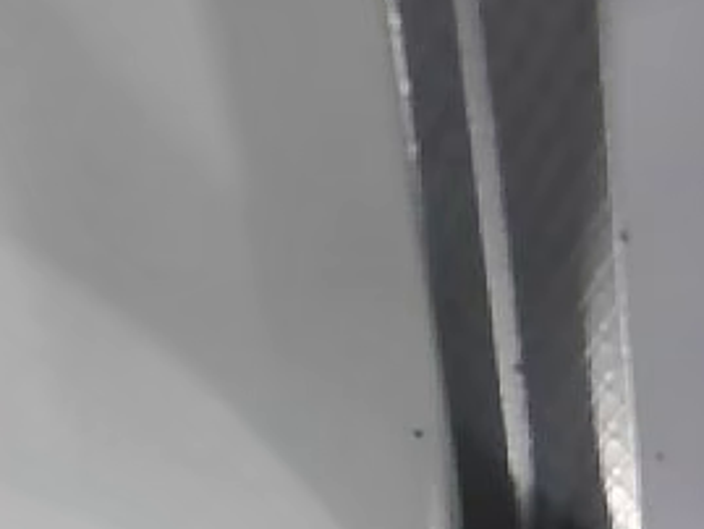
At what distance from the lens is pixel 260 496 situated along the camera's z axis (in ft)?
0.43

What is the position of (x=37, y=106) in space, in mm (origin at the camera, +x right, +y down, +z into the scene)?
(-27, -14, 117)

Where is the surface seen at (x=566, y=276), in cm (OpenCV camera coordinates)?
(2.0, 0.1, 11.8)

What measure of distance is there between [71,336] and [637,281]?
0.05 m

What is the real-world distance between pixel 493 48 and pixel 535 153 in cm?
1.0

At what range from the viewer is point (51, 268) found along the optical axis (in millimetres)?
123

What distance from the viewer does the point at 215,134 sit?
117mm

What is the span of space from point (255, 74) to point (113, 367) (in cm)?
3.2

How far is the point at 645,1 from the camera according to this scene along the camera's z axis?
4.33 inches

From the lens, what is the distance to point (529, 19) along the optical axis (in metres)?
0.11

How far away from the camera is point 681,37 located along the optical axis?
0.365 ft

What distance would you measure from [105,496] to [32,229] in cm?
2.8

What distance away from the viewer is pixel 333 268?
0.12 m

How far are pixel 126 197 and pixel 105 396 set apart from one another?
0.067ft

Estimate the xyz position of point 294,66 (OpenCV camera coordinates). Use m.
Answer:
(-0.005, -0.017, 0.115)

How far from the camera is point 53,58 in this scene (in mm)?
116

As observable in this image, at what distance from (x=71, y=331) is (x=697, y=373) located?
60 millimetres

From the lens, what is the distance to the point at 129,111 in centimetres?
11.7
